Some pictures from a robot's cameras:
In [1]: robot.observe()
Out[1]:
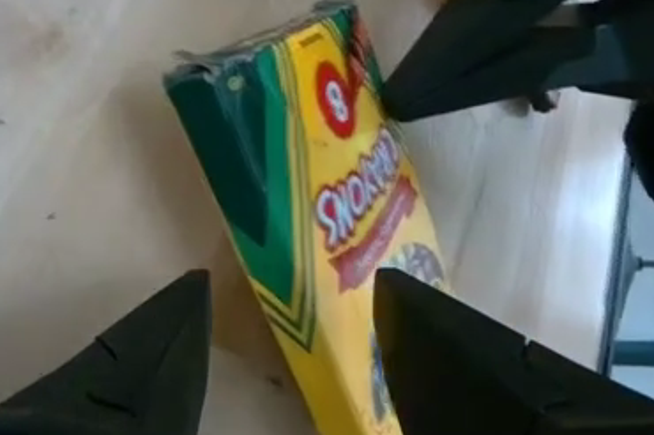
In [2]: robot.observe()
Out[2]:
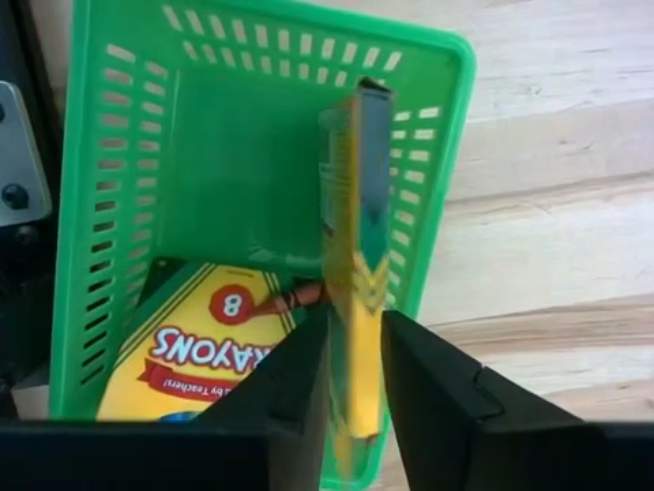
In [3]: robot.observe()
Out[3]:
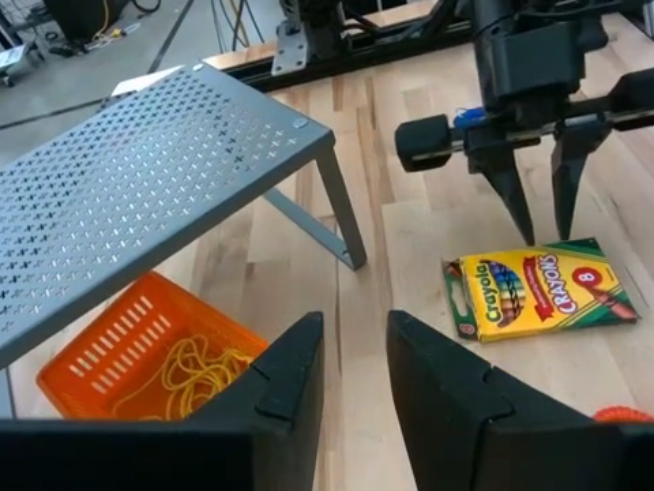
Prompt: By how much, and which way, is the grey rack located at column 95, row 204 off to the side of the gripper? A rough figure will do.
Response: left by 6 inches

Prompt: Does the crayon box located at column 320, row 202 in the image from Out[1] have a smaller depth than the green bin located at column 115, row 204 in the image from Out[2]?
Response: yes

